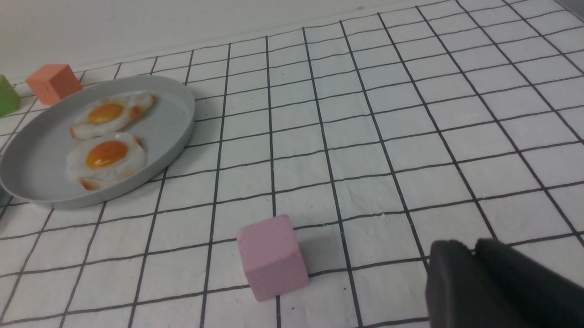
depth at the spot at (167, 157): 35.5 centimetres.
depth at the spot at (48, 251): 31.8 centimetres.
depth at the spot at (437, 178): 30.5 centimetres.
depth at the spot at (311, 113): 39.1 centimetres.
depth at the spot at (75, 155): 38.9 centimetres.
depth at the spot at (197, 115): 42.1 centimetres.
